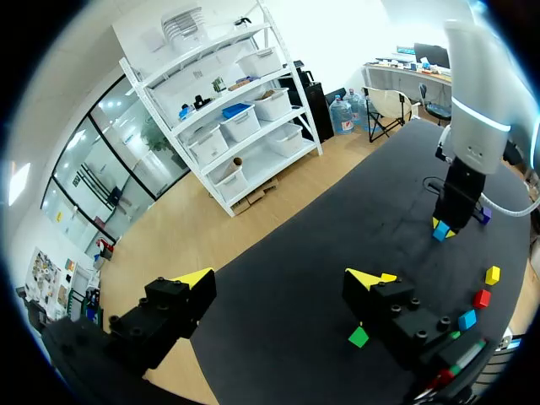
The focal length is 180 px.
What's the distance to the point at (326, 170) from the camera position? Roughly is fine. Around 160 cm.
How much greater is the camera distance to the point at (334, 191) than to the point at (207, 275)? Roughly is fine. Around 37 cm.
Compute the norm of the vector from the point at (244, 78) to the point at (380, 112). Roughly is fine. Around 128 cm.
At what distance from the camera does the point at (327, 106) appear? Roughly is fine. Around 171 cm.
